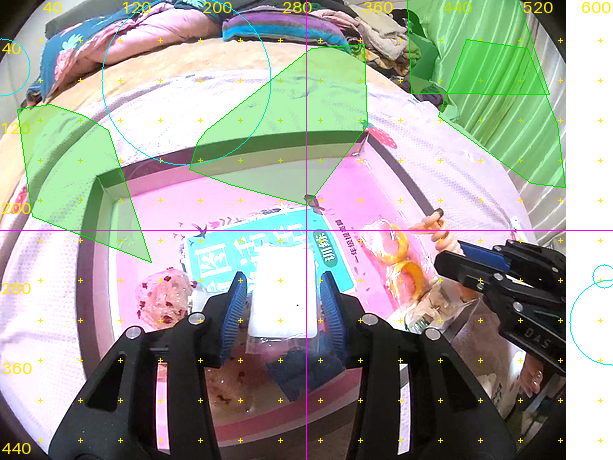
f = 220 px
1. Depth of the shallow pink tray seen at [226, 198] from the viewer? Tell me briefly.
It's roughly 19.3 centimetres from the lens.
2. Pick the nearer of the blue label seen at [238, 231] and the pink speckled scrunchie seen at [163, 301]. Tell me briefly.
Should be the pink speckled scrunchie.
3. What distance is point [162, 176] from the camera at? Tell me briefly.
18.1 centimetres, roughly.
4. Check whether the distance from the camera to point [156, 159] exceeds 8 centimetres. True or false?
True.
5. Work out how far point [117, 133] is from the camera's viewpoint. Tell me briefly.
Roughly 21.7 centimetres.
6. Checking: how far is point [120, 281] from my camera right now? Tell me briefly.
I'd estimate 13.6 centimetres.
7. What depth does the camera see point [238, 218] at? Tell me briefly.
18.3 centimetres, roughly.
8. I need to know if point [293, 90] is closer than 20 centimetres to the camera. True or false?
False.
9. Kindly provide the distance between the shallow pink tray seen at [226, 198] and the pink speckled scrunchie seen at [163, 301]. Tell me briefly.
Just about 11.0 centimetres.
